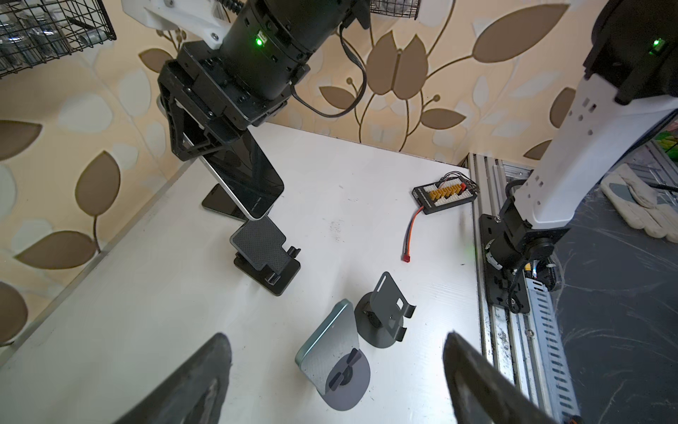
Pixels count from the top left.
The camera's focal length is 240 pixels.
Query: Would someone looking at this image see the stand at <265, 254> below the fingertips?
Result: no
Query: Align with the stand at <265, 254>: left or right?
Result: left
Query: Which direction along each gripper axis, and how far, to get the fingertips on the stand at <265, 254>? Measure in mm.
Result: left: 115mm, down: 140mm, forward: 244mm
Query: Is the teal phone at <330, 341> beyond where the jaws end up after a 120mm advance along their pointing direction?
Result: no
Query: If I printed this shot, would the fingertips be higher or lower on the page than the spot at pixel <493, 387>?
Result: higher
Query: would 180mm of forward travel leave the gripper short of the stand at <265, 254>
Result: yes
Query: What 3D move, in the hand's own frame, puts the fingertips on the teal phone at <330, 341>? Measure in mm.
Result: left: 8mm, down: 128mm, forward: 93mm
